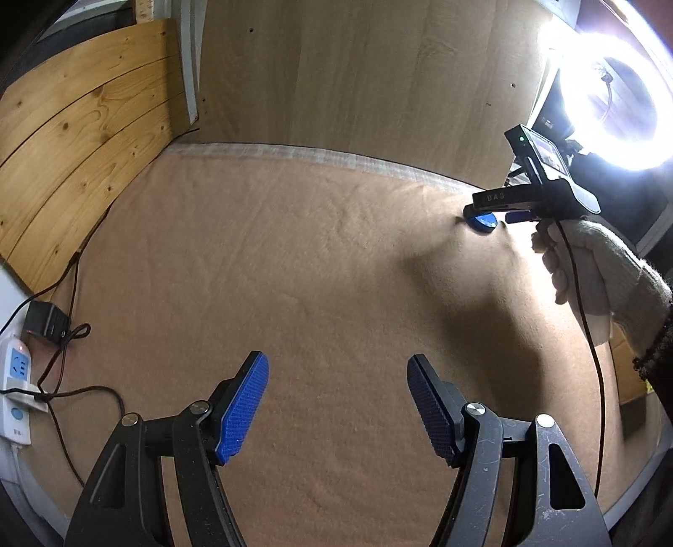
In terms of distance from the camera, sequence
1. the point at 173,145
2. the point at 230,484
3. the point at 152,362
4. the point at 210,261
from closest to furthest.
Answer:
the point at 230,484 → the point at 152,362 → the point at 210,261 → the point at 173,145

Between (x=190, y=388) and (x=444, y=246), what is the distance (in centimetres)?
29.8

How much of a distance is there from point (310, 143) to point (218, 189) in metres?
0.17

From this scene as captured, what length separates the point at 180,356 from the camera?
181mm

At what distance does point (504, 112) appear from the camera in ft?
0.92

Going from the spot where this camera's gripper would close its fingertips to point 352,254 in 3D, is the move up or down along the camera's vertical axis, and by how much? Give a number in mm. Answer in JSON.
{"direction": "up", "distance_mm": 67}

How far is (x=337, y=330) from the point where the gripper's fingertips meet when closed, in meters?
0.08

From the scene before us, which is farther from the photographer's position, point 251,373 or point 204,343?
point 204,343

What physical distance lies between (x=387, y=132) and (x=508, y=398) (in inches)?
15.24

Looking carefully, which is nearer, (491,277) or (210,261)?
(210,261)

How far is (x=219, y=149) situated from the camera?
0.35 meters

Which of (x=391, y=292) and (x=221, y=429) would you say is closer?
(x=221, y=429)

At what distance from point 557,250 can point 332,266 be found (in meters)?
0.24

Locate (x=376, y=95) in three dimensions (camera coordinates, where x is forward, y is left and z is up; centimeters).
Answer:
(30.2, -5.8, 28.0)

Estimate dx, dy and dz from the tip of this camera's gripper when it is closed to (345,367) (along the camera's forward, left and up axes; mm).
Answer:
(67, -7, -30)

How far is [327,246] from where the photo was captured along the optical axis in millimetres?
261

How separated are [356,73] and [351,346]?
1.191 ft

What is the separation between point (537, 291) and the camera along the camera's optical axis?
0.27 meters

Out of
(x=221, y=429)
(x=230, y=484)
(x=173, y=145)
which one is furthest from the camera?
(x=173, y=145)

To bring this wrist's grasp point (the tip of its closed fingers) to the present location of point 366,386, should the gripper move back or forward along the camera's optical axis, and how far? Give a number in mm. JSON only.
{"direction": "forward", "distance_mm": 61}

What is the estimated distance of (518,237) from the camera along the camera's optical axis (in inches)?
12.78

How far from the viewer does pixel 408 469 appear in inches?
6.16

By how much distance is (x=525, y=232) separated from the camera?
335 millimetres

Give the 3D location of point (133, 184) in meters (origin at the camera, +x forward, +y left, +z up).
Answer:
(0.290, 0.320, 0.160)

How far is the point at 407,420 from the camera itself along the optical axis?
17.8cm

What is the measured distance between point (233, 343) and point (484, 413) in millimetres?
185

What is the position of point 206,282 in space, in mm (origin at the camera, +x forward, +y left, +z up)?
(222, 123, 3)
